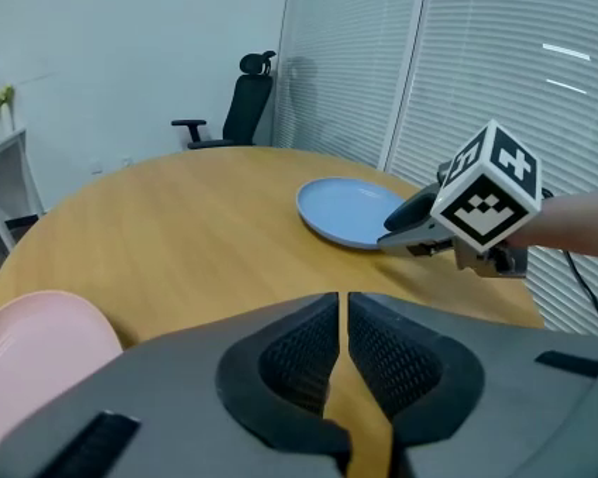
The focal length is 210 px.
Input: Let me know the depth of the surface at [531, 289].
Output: 0.390 m.
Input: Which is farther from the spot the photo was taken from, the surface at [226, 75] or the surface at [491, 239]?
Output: The surface at [226, 75].
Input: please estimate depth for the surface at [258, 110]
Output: 1.166 m.
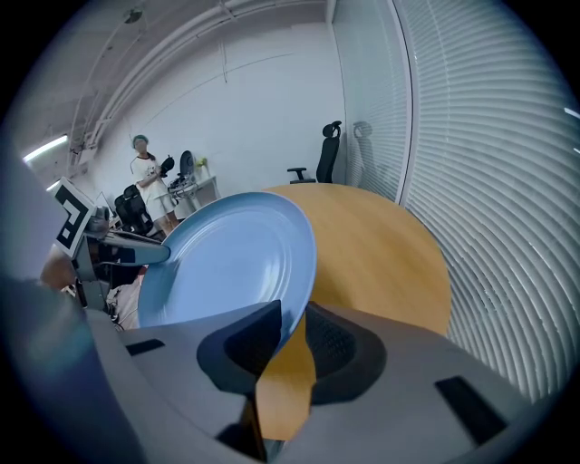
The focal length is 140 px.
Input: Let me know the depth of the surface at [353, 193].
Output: 0.659 m.
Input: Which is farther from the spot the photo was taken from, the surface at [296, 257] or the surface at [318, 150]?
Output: The surface at [318, 150].
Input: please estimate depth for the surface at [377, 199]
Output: 0.577 m.
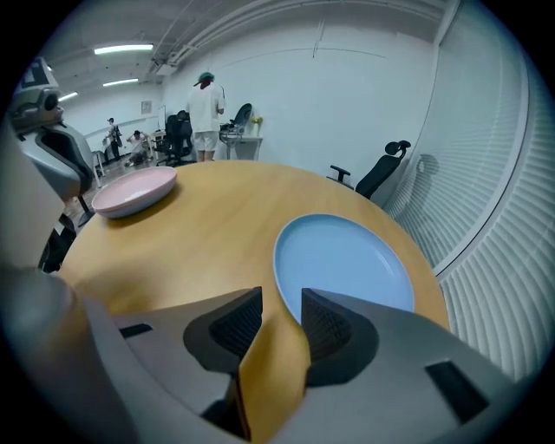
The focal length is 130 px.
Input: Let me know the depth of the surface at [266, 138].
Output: 1.895 m.
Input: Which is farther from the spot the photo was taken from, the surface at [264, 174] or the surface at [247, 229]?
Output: The surface at [264, 174].
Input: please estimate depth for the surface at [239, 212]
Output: 0.306 m.
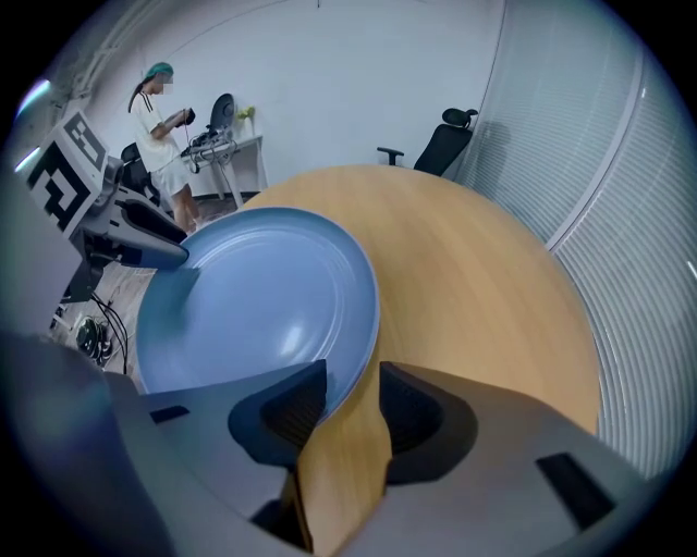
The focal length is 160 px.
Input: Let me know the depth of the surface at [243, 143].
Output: 1.115 m.
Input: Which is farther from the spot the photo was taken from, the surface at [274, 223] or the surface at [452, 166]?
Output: The surface at [452, 166].
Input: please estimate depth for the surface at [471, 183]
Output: 1.026 m.
